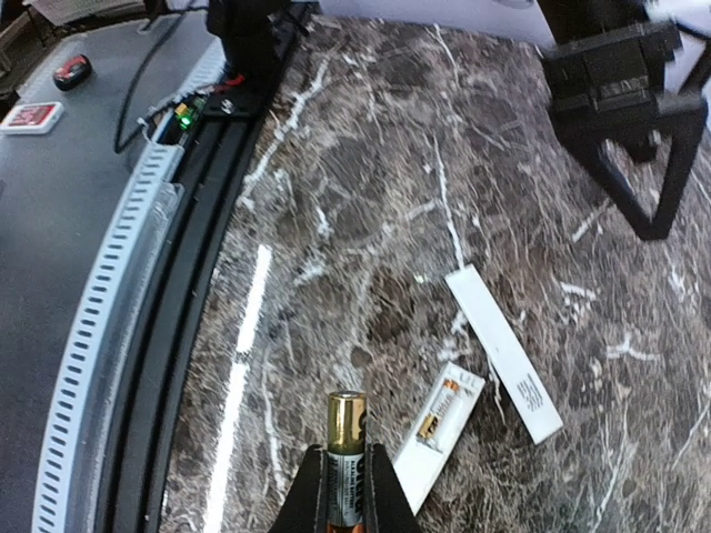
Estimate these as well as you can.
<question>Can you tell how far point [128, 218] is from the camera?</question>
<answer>0.328 m.</answer>
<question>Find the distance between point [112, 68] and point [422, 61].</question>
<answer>0.459 m.</answer>
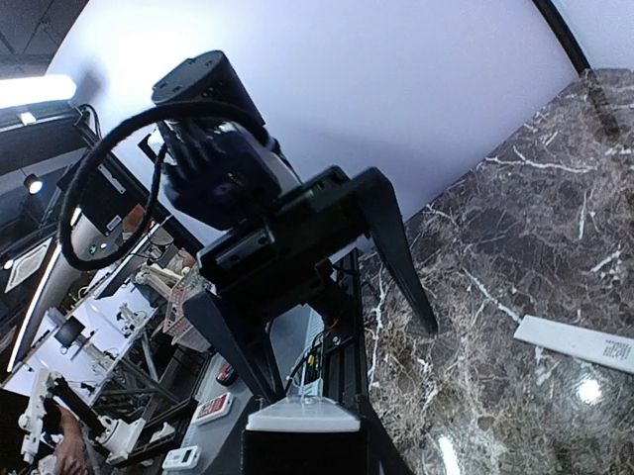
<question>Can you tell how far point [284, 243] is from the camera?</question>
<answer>0.187 m.</answer>
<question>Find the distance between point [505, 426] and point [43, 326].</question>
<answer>3.874 m.</answer>
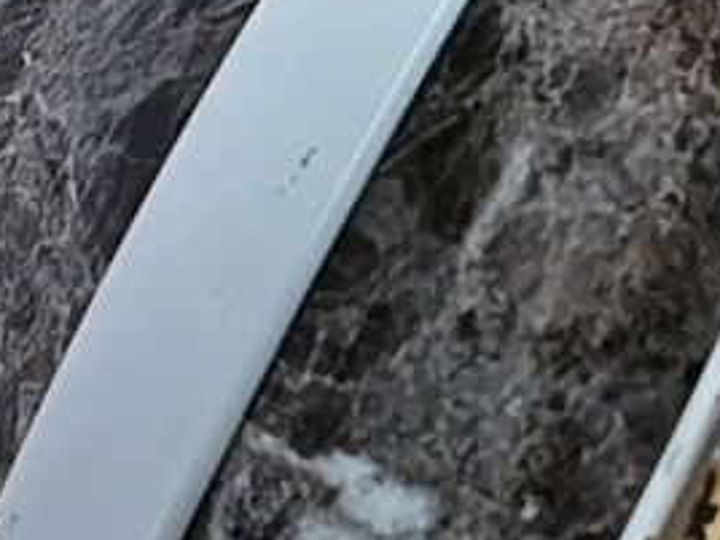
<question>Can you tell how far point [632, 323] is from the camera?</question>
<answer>0.110 m.</answer>
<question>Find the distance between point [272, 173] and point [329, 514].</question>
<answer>0.045 m.</answer>
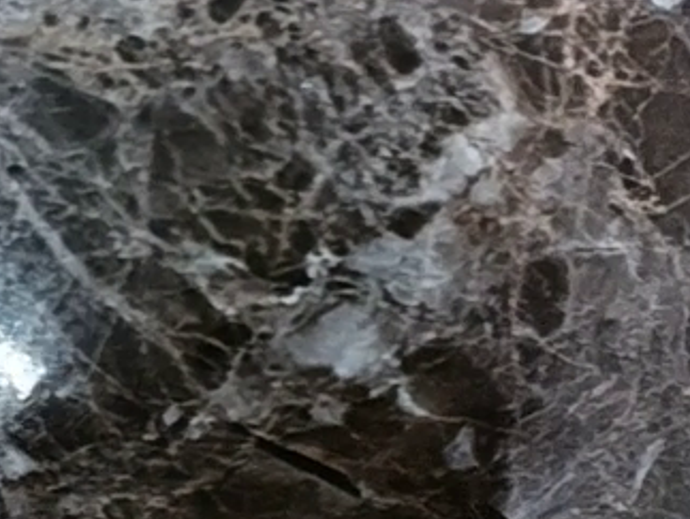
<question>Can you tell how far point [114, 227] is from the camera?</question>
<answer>0.094 m.</answer>
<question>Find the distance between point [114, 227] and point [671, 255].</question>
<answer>0.079 m.</answer>
